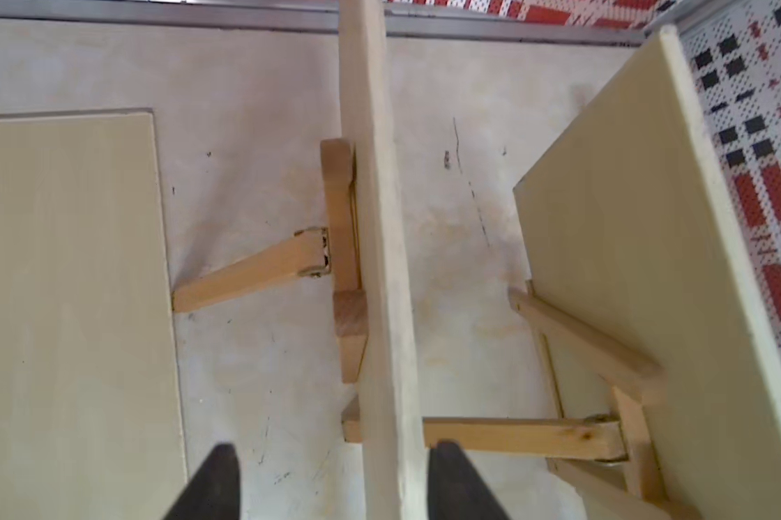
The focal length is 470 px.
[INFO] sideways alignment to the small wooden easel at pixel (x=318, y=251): left: 0.7 cm
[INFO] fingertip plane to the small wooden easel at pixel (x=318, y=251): 14.1 cm
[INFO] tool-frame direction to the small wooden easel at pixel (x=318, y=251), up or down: down
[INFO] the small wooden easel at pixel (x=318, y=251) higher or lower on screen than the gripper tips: higher
